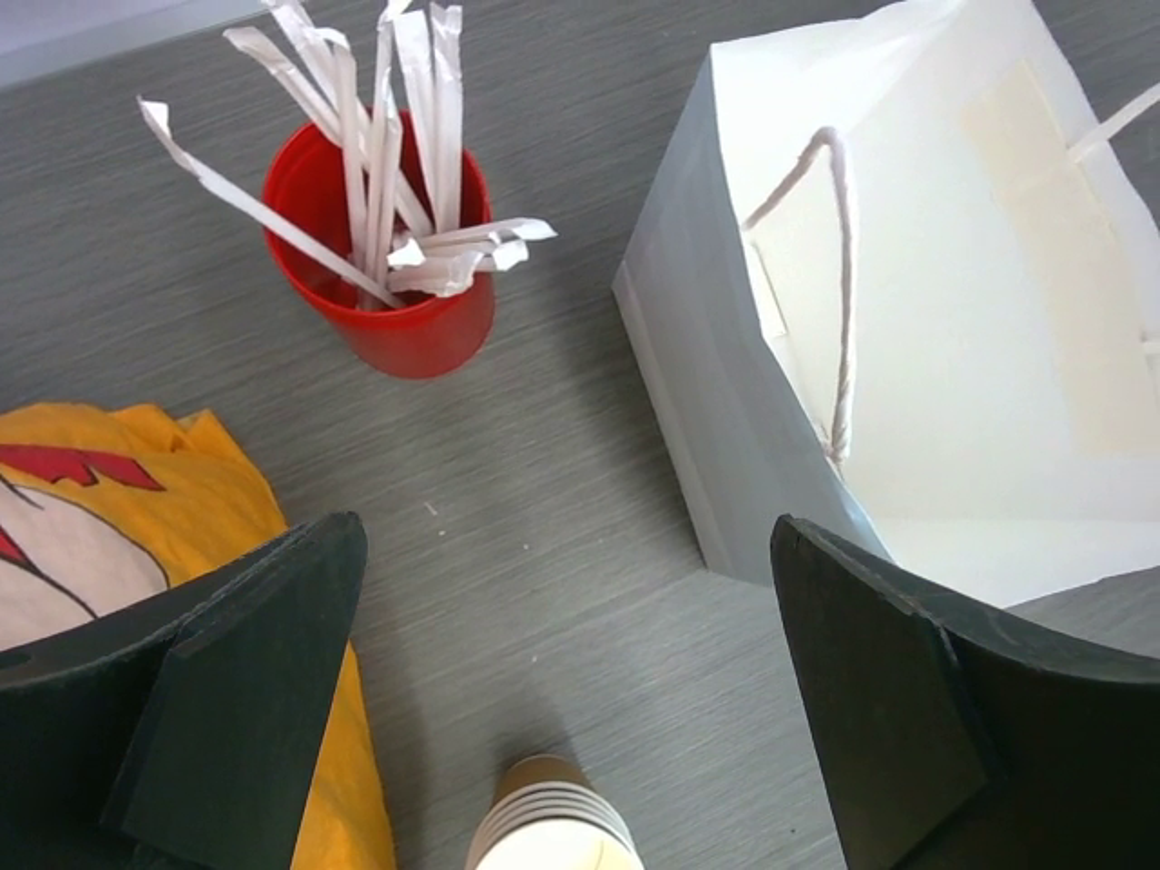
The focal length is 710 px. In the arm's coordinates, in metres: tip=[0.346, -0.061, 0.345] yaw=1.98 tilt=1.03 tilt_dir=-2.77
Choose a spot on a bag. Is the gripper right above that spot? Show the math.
Bag: at (976, 345)
Spot straight below the gripper: (532, 538)
Gap right in the image ≈ 0.202 m
Gap up in the image ≈ 0.089 m
Image right, in the arm's axes = (cos(yaw), sin(yaw)) = (cos(1.98), sin(1.98)) = (-0.398, 0.917)
Image up, in the arm's axes = (-sin(yaw), cos(yaw)) = (-0.917, -0.398)
Move = gap right · image right + gap up · image up = 0.202 · (-0.398, 0.917) + 0.089 · (-0.917, -0.398) = (-0.162, 0.150) m
New position = tip + move = (0.346, -0.061) + (-0.162, 0.150) = (0.184, 0.089) m
Length of the move = √((-0.162)² + 0.150²) = 0.221 m
Lined up (within 0.02 m)? 0.221 ≥ 0.02, so no
